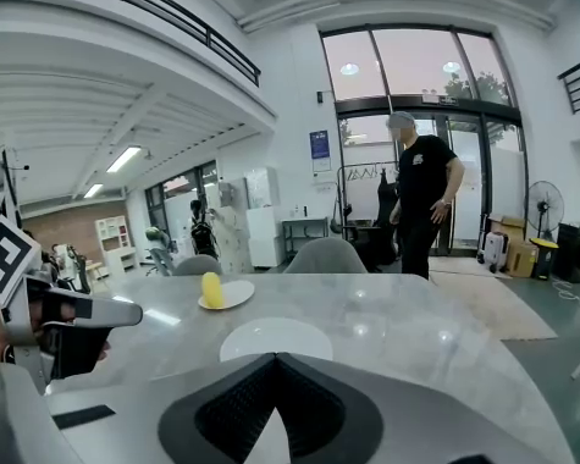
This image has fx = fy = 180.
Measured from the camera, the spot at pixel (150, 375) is 185 mm away.
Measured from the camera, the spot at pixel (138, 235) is 4696 mm away.
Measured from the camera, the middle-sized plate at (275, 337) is 275 mm away.
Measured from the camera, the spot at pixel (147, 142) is 2765 mm away.
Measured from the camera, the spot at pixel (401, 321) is 291 mm away.
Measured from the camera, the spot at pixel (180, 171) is 4128 mm away.
